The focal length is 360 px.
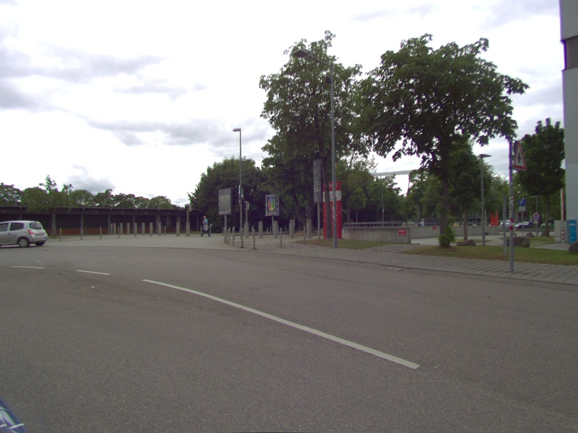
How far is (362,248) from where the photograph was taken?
15.2 meters

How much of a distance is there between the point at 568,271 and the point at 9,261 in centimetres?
1666

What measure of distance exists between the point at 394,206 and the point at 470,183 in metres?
56.5

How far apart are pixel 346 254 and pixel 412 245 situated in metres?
4.11

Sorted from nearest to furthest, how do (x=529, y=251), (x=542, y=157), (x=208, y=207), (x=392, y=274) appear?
1. (x=392, y=274)
2. (x=529, y=251)
3. (x=542, y=157)
4. (x=208, y=207)

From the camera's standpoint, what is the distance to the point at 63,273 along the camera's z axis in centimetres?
937

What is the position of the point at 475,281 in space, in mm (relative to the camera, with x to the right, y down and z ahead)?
(3895, 1331, 7725)

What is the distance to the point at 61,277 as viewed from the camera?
876 cm

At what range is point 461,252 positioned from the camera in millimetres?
12334

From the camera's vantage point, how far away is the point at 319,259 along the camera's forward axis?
12.2 metres

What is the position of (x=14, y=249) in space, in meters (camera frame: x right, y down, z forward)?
(-13.79, 1.61, 17.51)

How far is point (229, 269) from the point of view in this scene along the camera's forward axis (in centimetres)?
996

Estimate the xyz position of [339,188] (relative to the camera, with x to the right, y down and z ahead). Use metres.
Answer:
(2.96, -1.64, 21.35)

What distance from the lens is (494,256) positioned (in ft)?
37.2

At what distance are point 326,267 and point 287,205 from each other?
39.9 meters

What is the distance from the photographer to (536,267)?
30.3 feet

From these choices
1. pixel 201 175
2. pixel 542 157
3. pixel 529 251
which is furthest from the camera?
pixel 201 175

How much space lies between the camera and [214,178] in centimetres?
4974

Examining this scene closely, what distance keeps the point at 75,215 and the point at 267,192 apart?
24.6 m

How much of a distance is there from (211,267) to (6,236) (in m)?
15.6

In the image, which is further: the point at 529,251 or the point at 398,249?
the point at 398,249

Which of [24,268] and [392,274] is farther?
[24,268]

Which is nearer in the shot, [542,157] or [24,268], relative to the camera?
[24,268]
